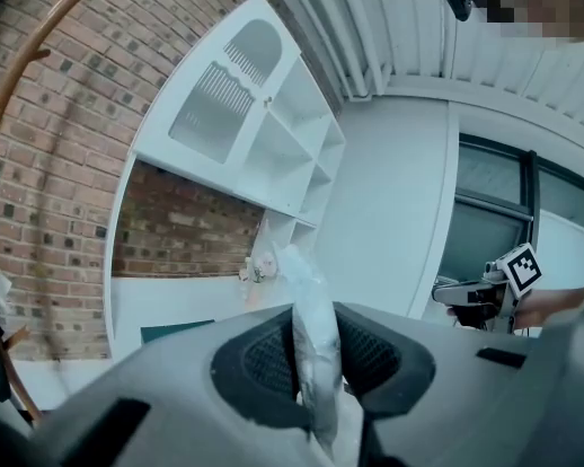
The spot at (320, 102) sits seventy-five centimetres from the camera.
Along the camera's viewing axis, the spot at (343, 79) is one hundred eight centimetres out.
Between the spot at (456, 221) and the spot at (260, 155), the nearer to the camera turns out to be the spot at (260, 155).
From where the picture was taken, the spot at (313, 240) is about one hundred eleven centimetres away.
The camera is separated from the spot at (433, 111) by ninety-nine centimetres.
